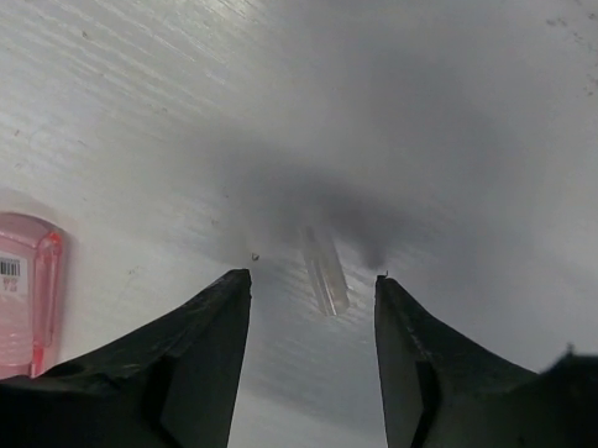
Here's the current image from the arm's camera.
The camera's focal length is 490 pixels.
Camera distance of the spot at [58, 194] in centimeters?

15.1

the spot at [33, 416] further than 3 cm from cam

yes

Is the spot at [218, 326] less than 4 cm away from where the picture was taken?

no

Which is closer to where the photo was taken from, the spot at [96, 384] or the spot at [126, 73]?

spot at [96, 384]

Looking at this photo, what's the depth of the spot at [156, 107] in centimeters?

13.9

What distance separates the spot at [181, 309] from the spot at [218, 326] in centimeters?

0.9

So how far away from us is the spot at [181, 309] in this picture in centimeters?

11.0

